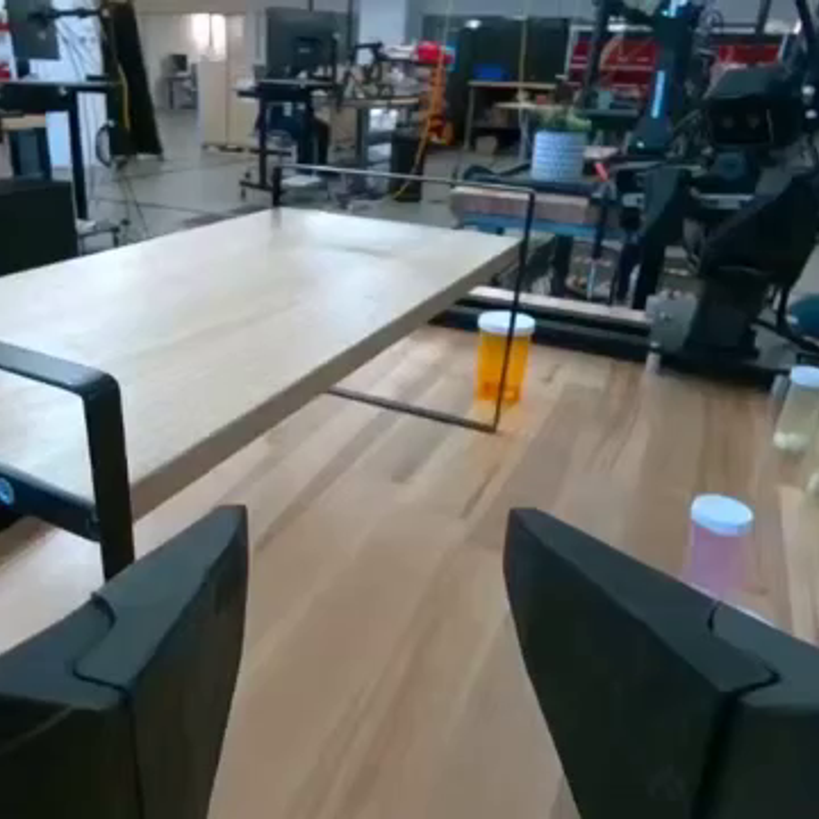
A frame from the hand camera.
> The white cap near (720, 513) sideways from the fingers: how far? (in millimeters) Number only. Positive means right.
177
> Looking down the gripper's axis, how far ahead of the tips is the white cap near (720, 513)? (in millimeters) Number only.
215
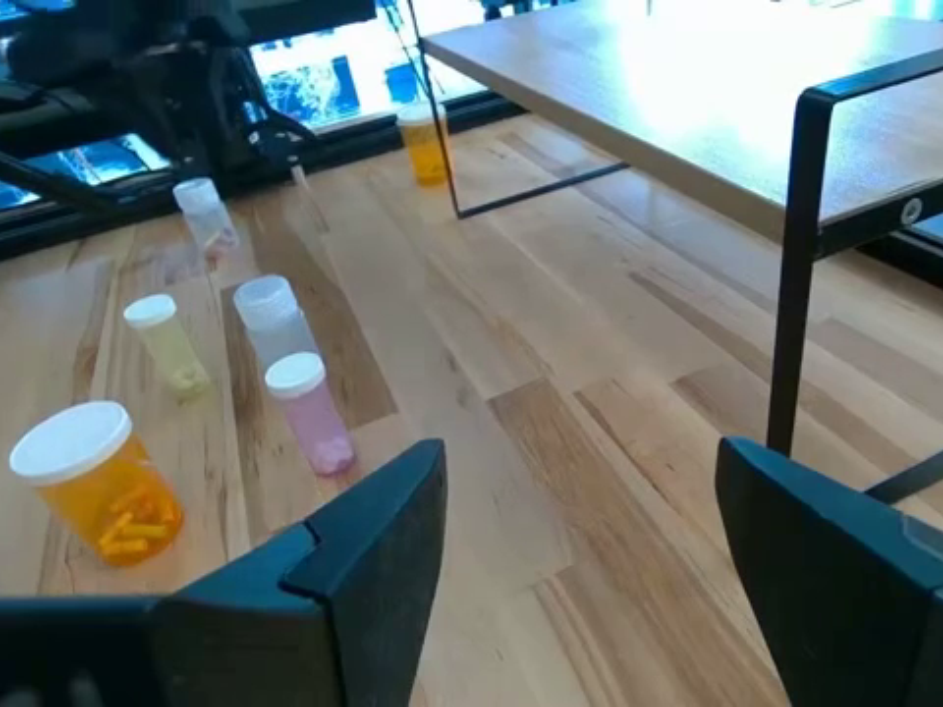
> The pink bottle near (297, 385) sideways from the fingers: how far? (in millimeters) Number only. Count right as positive.
-117
> Looking down the gripper's axis, how far ahead of the tips is the white bottle cap near (71, 442)? (in millimeters) Number only.
139
